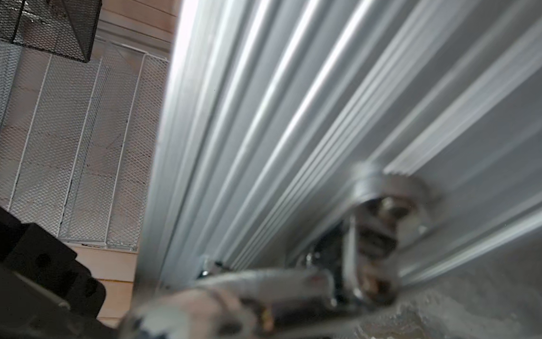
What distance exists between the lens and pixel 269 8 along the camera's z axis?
4.3 cm

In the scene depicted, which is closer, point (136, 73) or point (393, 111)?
point (393, 111)

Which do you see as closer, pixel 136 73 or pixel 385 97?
pixel 385 97

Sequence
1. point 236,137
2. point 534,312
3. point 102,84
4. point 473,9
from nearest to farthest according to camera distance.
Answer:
point 473,9 < point 236,137 < point 534,312 < point 102,84

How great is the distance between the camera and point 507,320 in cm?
10.9

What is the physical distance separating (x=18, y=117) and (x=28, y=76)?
2.78 inches

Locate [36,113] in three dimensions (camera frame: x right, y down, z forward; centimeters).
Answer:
(-41.4, -9.2, 58.1)

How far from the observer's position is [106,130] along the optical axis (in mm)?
607

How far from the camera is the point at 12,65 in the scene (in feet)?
1.905

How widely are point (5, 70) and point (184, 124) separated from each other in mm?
697

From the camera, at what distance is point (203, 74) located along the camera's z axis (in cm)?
5.3

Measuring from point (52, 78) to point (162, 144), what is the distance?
26.03 inches

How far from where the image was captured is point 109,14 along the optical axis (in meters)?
0.618

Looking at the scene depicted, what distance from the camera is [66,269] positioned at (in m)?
0.142

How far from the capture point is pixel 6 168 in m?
0.555

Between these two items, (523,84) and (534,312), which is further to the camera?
(534,312)

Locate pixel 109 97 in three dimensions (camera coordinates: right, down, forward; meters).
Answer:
(-0.303, -0.126, 0.613)

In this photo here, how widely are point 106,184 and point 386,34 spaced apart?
2.098ft

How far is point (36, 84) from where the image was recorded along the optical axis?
0.588 m

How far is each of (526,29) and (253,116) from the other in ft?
0.129

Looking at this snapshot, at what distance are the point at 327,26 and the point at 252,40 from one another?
0.011 m

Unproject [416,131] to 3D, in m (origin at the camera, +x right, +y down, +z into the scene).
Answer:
(0.023, -0.006, 0.050)

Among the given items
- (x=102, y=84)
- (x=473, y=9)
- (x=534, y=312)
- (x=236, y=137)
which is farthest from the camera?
(x=102, y=84)
